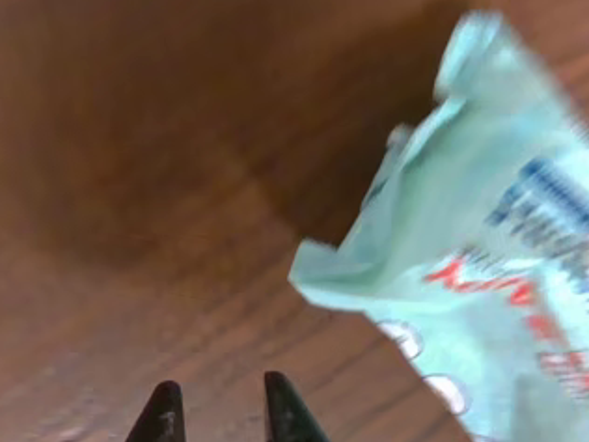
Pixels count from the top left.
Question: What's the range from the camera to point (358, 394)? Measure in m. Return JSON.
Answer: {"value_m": 0.158}

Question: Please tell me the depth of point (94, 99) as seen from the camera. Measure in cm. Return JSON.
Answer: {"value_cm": 14.4}

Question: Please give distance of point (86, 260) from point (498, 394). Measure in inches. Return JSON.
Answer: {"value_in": 4.2}

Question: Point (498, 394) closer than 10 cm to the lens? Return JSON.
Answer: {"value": false}

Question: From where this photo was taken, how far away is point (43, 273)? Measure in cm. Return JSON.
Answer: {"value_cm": 14.3}

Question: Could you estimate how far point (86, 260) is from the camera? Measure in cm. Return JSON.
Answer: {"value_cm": 14.5}

